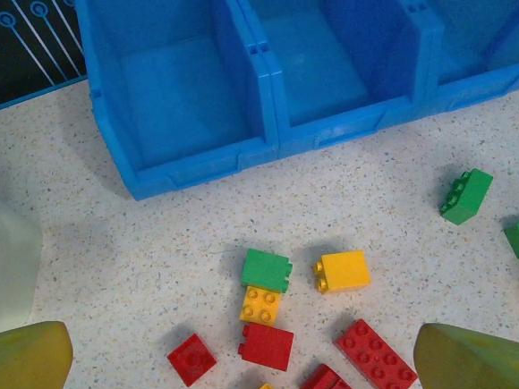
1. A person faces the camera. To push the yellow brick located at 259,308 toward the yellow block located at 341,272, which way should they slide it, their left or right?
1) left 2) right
1
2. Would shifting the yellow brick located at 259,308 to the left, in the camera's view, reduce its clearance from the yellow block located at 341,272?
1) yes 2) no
2
